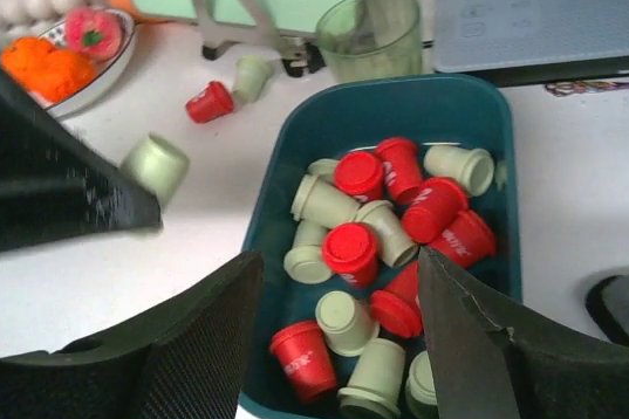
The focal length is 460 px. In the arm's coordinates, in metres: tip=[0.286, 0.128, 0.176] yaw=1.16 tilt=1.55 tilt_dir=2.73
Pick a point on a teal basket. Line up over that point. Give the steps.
Teal basket: pixel (438, 108)
Going straight down, the gripper lands at: (404, 392)
Gap right in the picture ≈ 0.049 m
Gap up in the picture ≈ 0.198 m
Picture right, in the arm's axes = (cos(yaw), sin(yaw)) = (cos(1.16), sin(1.16)) = (0.399, 0.917)
Picture up, in the arm's axes = (-sin(yaw), cos(yaw)) = (-0.917, 0.399)
Move = gap right × picture right + gap up × picture up = 0.049 × (0.399, 0.917) + 0.198 × (-0.917, 0.399) = (-0.162, 0.124) m
New position = tip + move = (0.286, 0.128) + (-0.162, 0.124) = (0.124, 0.252) m
Length of the move = √((-0.162)² + 0.124²) = 0.204 m
Lined up to begin with (within 0.02 m)? 0.204 ≥ 0.02, so no
